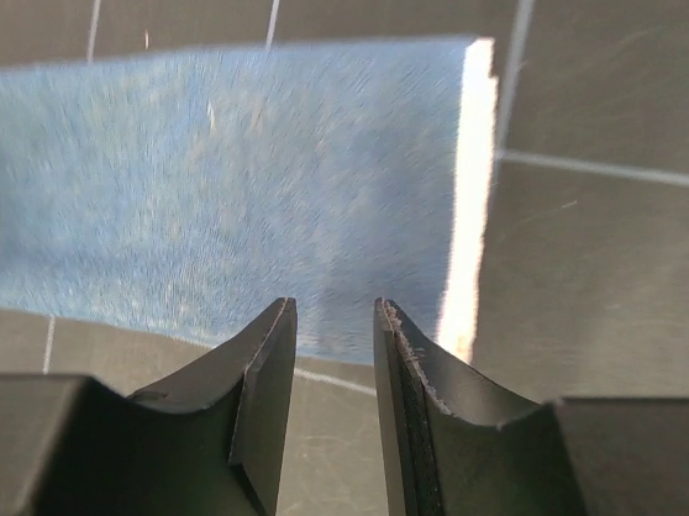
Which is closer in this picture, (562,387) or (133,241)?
(562,387)

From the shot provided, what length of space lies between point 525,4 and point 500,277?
108 mm

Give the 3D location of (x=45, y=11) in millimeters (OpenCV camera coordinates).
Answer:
(-164, -135, 261)

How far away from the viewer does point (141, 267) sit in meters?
0.236

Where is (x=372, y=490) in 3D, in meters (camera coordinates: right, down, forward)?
(0.012, 0.103, 0.213)

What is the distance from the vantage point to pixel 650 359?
0.179 m

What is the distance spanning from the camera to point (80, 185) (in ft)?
0.807

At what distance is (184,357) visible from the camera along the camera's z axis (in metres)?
0.240

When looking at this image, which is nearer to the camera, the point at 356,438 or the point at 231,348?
the point at 231,348

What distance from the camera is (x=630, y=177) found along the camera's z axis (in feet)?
0.588

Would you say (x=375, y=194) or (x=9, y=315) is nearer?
(x=375, y=194)

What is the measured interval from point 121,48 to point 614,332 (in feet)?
0.866

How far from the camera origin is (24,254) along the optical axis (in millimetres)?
260

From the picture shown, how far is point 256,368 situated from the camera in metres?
0.090

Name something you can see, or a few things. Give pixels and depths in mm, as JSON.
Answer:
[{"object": "towel", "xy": [216, 183], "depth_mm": 223}]

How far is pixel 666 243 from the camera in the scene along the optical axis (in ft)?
0.578

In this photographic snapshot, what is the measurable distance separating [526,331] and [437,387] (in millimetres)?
122

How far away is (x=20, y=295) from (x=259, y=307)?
14.3 centimetres
